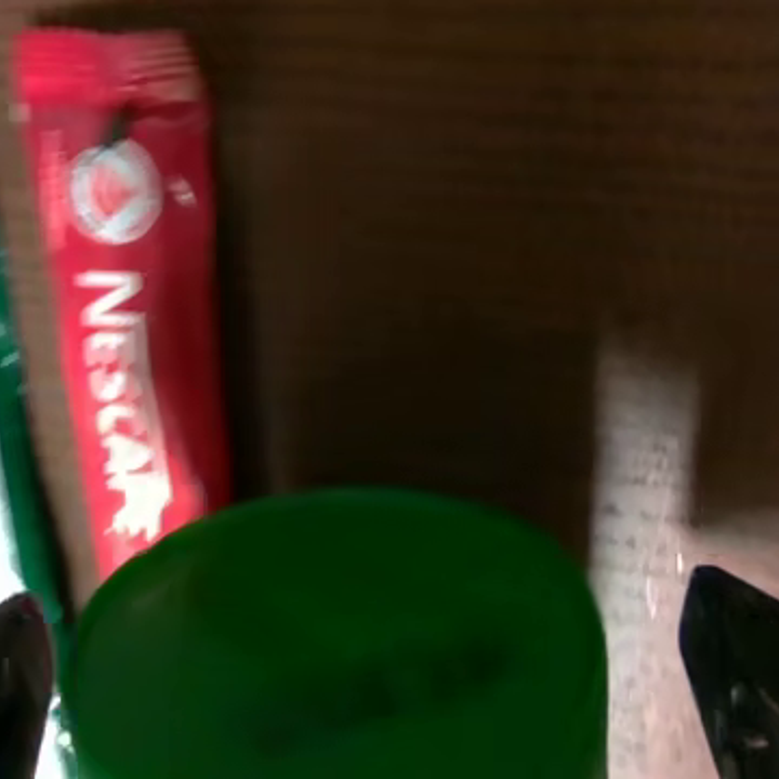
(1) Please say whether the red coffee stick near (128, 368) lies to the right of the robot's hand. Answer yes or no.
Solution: No.
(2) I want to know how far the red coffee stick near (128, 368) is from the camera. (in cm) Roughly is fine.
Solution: Its depth is about 11 cm.
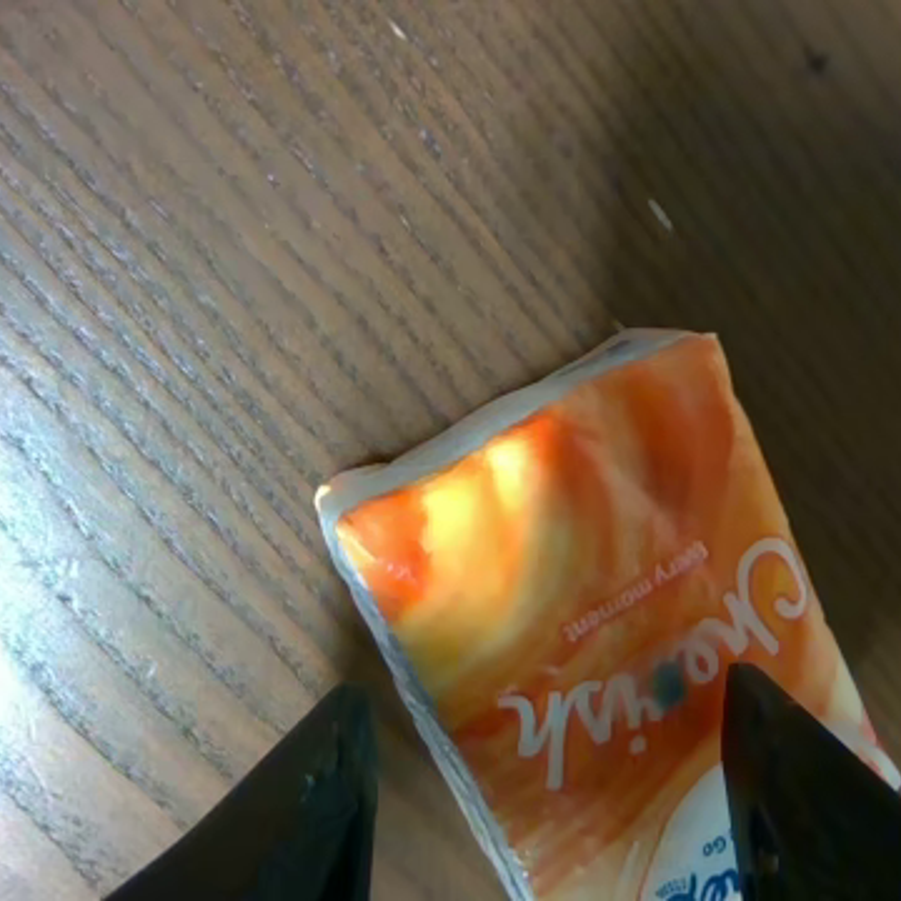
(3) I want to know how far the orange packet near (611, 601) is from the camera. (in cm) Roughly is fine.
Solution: Its depth is about 9 cm.
